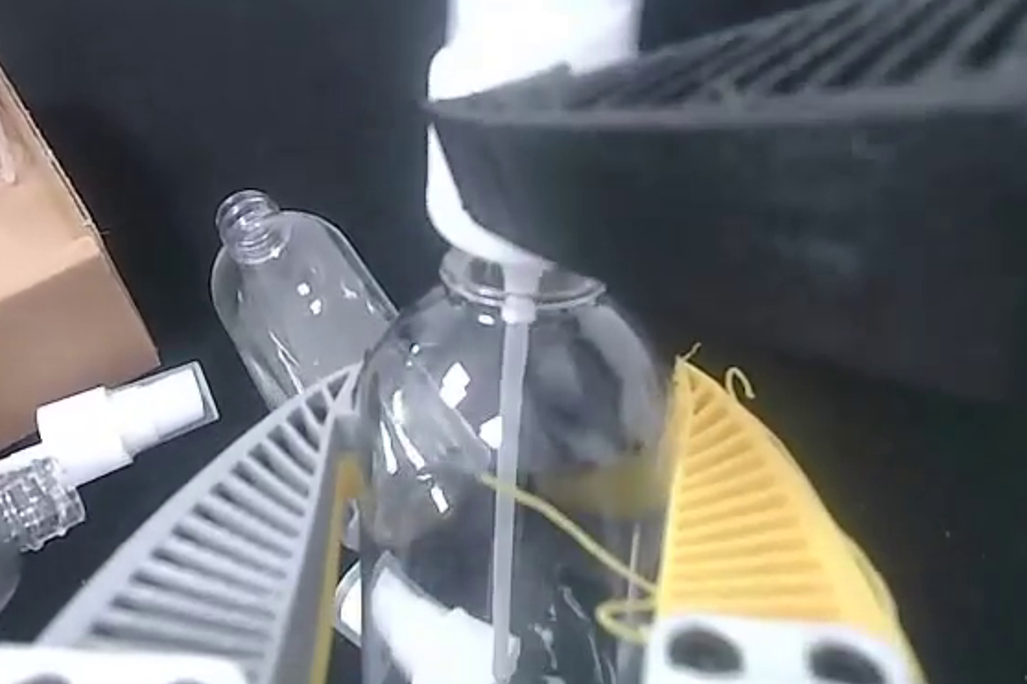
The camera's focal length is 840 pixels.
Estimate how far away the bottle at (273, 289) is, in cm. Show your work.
Real size ≈ 4.7 cm
Endpoints: (221, 319), (350, 247)
Apparent size = √((350 − 221)² + (319 − 247)²) = 148 px
Distance = focal length × real size ÷ apparent size = 840 × 4.7 ÷ 148 = 26.7 cm
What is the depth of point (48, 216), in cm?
29.8
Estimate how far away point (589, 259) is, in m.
0.085
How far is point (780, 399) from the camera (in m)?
0.250
